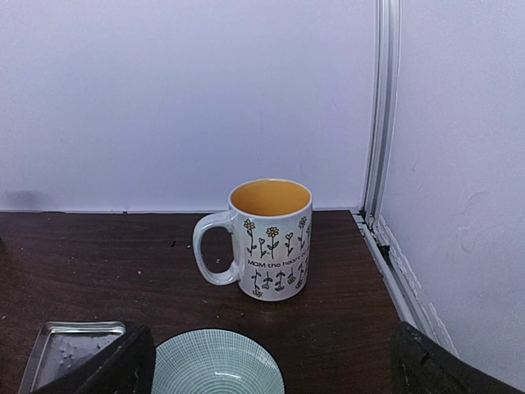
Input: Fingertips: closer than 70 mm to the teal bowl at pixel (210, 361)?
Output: No.
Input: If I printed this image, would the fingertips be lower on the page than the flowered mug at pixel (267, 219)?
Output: Yes.
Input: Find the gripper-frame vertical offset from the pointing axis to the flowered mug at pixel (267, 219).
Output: Down: 33 mm.
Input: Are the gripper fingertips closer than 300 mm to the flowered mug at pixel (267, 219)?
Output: Yes.
